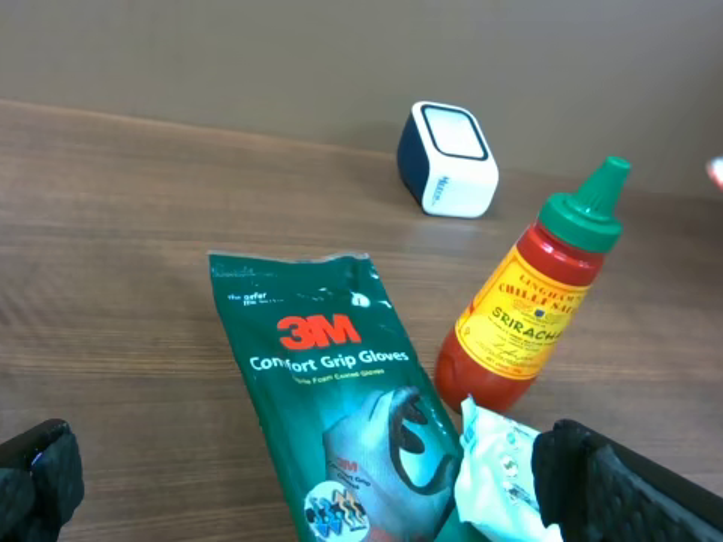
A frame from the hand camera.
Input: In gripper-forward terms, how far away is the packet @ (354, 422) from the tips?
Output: ~145 mm
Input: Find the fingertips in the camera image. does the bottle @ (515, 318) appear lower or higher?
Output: Higher
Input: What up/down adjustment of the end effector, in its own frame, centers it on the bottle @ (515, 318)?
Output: Down: 82 mm
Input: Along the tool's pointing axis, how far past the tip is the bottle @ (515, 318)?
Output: ~181 mm
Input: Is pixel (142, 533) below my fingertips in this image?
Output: Yes
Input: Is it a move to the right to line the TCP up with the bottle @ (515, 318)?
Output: Yes
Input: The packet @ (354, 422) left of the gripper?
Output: No
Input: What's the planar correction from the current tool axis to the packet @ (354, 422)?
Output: Right: 24 mm and down: 130 mm
